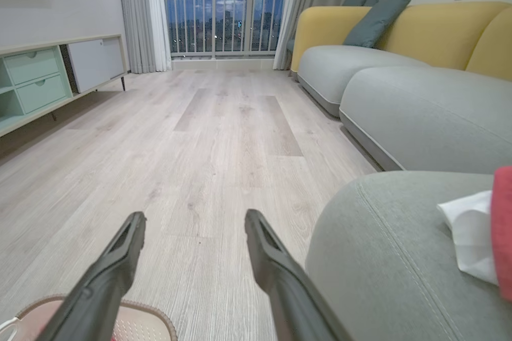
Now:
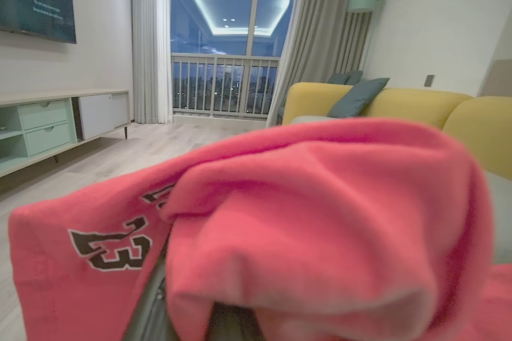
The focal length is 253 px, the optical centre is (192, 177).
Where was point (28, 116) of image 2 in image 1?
[16, 69]
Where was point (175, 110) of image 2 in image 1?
[173, 54]
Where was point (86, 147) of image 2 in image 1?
[83, 102]
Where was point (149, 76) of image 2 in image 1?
[141, 17]
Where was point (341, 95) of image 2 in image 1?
[359, 18]
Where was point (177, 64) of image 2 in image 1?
[171, 0]
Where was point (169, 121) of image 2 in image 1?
[167, 68]
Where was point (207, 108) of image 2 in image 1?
[208, 49]
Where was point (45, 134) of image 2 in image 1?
[37, 89]
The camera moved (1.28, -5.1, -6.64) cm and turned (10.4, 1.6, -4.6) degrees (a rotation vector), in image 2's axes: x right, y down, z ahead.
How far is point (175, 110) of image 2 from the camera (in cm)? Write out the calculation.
Same point in image 1: (173, 54)
Lens distortion: small
With the camera's turn undone = (173, 54) rotated by (-10.4, -1.6, 4.6) degrees = (175, 105)
Disparity in y = 105 - 110 = -5 px, too small to triangulate
Depth ≈ 422.7 cm
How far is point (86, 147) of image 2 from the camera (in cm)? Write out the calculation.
Same point in image 1: (83, 102)
Lens distortion: small
With the camera's turn undone = (83, 102) rotated by (-10.4, -1.6, 4.6) degrees = (83, 141)
Disparity in y = 141 - 147 = -6 px, too small to triangulate
Depth ≈ 247.9 cm
